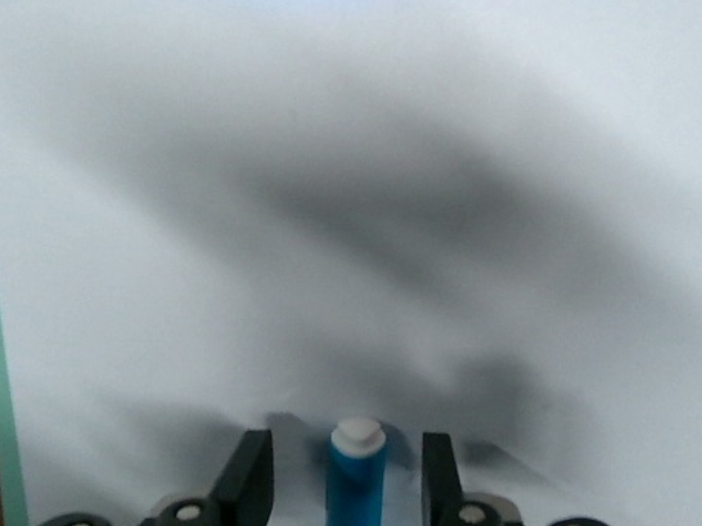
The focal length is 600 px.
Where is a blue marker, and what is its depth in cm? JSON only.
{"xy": [353, 525], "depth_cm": 16.5}
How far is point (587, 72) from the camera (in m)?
0.145
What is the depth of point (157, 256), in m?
0.163
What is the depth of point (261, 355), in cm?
16.8
